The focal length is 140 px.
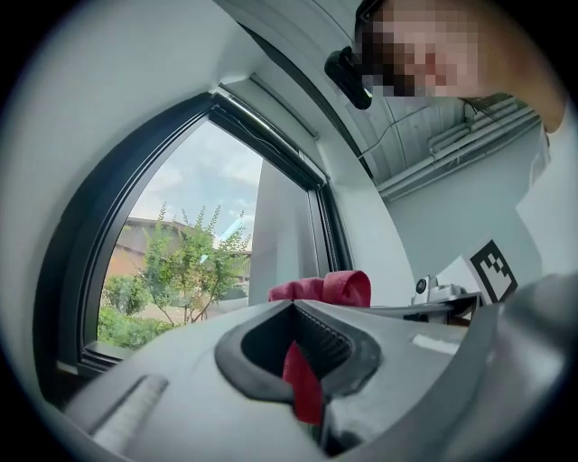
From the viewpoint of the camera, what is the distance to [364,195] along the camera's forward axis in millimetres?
622

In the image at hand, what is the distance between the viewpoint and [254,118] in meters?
0.46

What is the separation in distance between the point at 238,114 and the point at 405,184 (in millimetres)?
1999

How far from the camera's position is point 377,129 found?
1254 mm

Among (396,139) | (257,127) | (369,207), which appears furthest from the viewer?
(396,139)

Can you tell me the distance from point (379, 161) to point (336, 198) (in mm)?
1609

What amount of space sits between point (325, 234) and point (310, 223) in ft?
0.50

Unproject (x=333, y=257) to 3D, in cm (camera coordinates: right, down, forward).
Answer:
(18.5, 11.4, 56.5)

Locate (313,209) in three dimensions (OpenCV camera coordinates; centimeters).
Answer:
(12.7, -11.6, 73.0)

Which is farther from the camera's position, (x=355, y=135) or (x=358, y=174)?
(x=355, y=135)

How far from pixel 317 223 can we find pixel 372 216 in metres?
0.27

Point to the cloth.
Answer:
(303,388)

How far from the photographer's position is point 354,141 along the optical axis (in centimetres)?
128.2

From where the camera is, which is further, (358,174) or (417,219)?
(417,219)

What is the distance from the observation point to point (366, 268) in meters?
0.51

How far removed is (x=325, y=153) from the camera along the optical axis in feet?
3.06

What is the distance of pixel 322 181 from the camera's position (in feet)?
2.53

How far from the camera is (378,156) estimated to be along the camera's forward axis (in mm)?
1584
